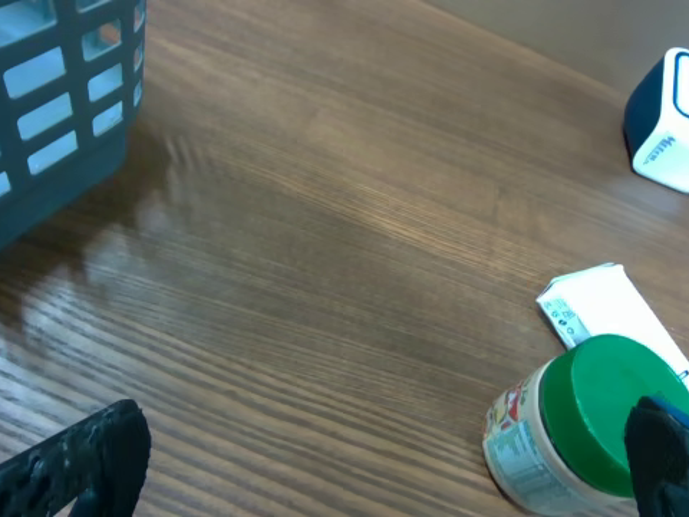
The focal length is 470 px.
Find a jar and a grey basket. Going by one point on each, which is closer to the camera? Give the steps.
Jar: pixel (553, 444), depth ≈ 19.9 cm
Grey basket: pixel (36, 59), depth ≈ 17.8 cm
Compare the depths: 17.8 < 19.9
Answer: grey basket
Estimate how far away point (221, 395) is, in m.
0.23
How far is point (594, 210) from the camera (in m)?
0.42
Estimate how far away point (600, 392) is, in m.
0.20
